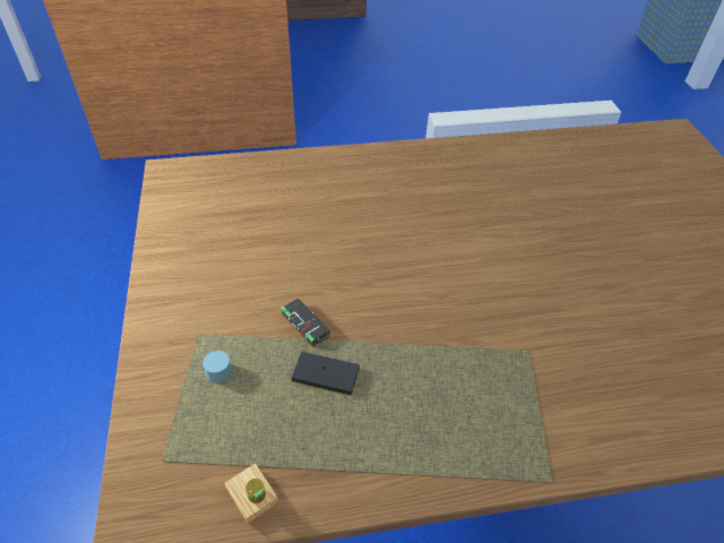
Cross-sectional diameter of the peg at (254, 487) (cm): 2.5
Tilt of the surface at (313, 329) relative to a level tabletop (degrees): 0
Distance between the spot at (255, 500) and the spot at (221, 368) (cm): 22.3
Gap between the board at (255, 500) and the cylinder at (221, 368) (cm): 16.1
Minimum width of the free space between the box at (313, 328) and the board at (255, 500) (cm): 22.5
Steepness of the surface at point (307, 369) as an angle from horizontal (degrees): 0
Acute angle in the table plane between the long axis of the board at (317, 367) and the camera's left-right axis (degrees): 14
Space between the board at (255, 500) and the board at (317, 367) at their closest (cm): 15.2
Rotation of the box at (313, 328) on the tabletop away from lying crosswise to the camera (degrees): 51
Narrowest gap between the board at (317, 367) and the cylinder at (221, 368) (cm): 10.1
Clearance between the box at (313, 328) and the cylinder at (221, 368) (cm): 12.8
